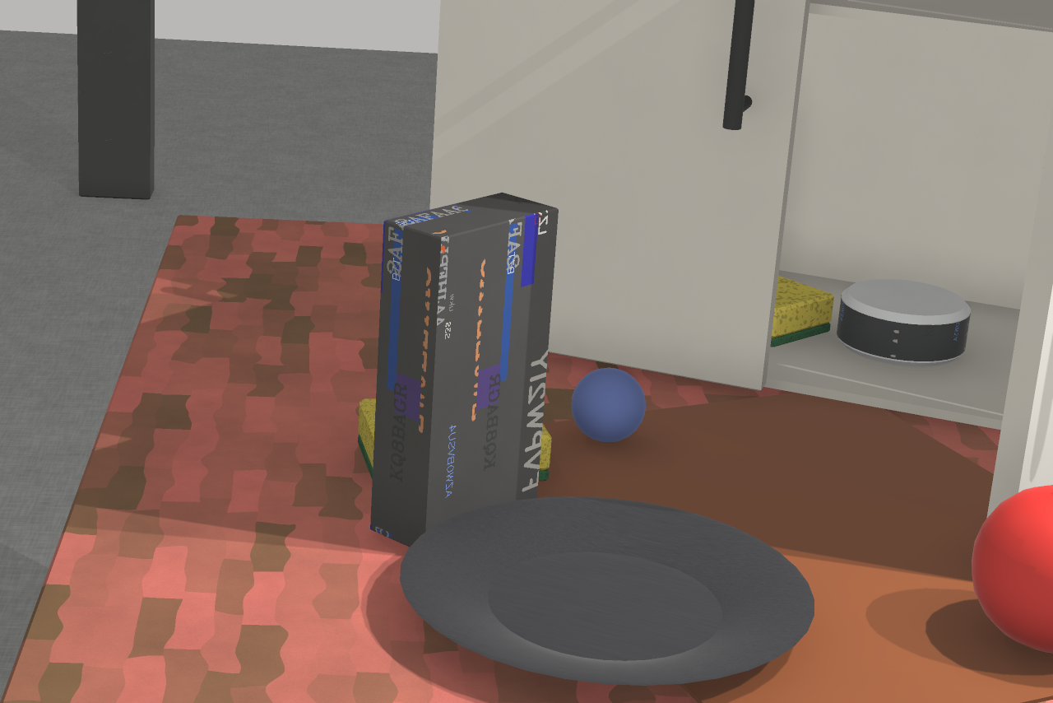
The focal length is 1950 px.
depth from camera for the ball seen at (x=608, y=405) 109.7 centimetres
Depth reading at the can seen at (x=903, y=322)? 125.1 centimetres
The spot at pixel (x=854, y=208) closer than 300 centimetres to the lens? yes
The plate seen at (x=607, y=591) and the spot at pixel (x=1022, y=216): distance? 58.2 centimetres
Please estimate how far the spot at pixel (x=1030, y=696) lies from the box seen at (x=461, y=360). 30.8 centimetres
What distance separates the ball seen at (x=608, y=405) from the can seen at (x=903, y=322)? 25.4 centimetres
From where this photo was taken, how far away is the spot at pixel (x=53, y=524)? 246.7 centimetres
